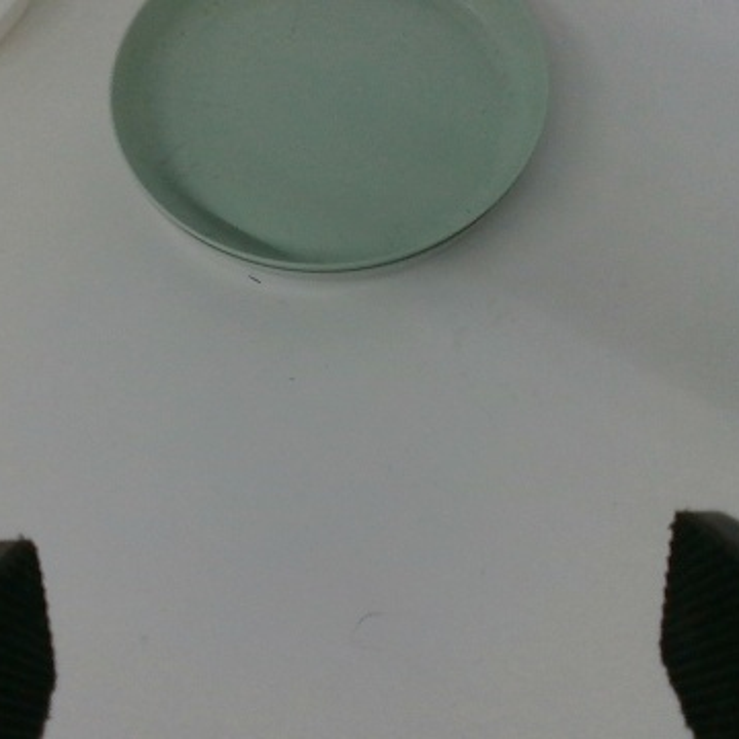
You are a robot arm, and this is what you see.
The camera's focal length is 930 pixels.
> Gripper vs the mint bowl at <333, 124> in the camera picture: move up or move down to point straight at it? Answer in a sentence.
Shift up, then it points at the mint bowl at <333, 124>.
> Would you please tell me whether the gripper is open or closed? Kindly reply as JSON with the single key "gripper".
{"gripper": "open"}
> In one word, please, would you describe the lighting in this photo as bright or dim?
Dim
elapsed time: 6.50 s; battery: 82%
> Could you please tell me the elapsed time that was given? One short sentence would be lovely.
The elapsed time given is 6.50 s.
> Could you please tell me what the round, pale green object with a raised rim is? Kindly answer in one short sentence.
It is a shallow plate or dish.
> The gripper needs to line up with the mint bowl at <333, 124>; what side-to-side move does that take? Tell me briefly.
0.2 cm left, roughly.
